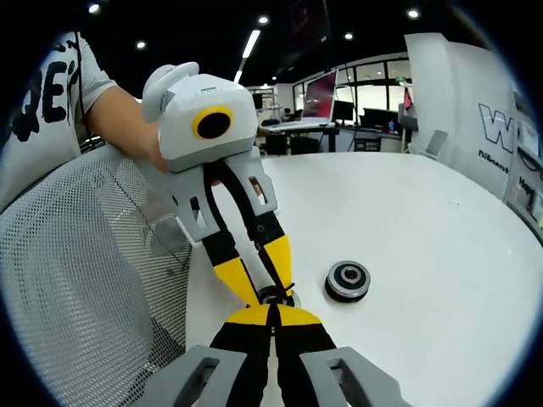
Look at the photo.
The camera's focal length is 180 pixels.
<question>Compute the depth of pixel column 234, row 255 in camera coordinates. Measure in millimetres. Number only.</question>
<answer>123</answer>
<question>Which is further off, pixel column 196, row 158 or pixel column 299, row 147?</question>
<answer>pixel column 299, row 147</answer>
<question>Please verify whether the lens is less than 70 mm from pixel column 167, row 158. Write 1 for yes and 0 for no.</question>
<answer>0</answer>
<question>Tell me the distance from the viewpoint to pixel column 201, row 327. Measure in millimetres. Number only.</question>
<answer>130</answer>
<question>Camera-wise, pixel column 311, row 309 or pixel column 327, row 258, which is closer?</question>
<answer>pixel column 311, row 309</answer>
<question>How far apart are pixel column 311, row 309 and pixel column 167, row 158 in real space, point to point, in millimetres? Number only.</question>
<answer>166</answer>
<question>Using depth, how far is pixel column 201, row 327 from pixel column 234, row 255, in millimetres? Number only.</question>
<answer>82</answer>
